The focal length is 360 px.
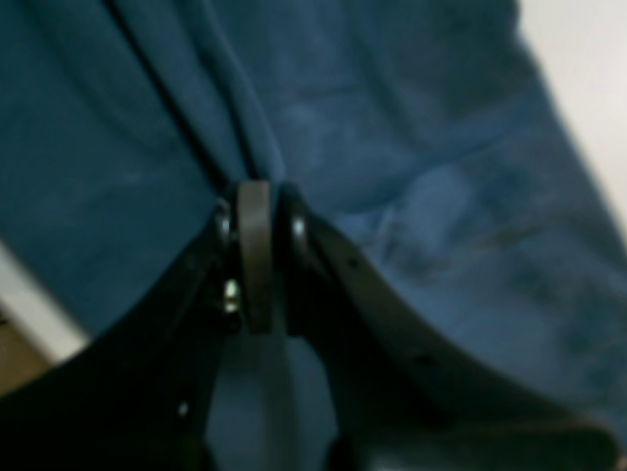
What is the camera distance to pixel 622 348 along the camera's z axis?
0.544 feet

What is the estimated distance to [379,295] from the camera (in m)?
0.074

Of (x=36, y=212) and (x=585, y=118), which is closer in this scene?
(x=36, y=212)

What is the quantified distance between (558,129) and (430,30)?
2.52 inches

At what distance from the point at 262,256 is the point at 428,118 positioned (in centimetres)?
8.0

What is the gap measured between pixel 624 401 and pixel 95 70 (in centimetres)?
24.8

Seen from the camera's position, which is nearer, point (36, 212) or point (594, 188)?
point (36, 212)

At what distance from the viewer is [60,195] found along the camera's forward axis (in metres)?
0.116

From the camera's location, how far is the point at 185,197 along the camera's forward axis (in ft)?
0.409

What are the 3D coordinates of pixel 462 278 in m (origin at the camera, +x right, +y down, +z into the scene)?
(0.056, 0.016, 0.143)

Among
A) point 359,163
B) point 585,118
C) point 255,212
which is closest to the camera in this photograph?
point 255,212

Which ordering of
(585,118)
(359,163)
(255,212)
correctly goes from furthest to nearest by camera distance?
(585,118) > (359,163) > (255,212)

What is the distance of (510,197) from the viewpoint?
0.142 metres

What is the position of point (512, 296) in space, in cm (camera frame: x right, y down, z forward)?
(7.8, 2.4, 15.0)

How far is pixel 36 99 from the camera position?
11.1cm

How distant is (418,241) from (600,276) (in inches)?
3.32

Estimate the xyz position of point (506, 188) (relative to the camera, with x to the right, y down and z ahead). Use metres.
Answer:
(0.071, -0.017, 0.141)

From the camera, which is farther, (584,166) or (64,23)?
(584,166)

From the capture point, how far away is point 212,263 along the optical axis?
0.274 feet

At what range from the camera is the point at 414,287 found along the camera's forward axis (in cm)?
13.7

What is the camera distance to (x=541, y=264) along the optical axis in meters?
0.151

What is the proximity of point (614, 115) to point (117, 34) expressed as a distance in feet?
0.656
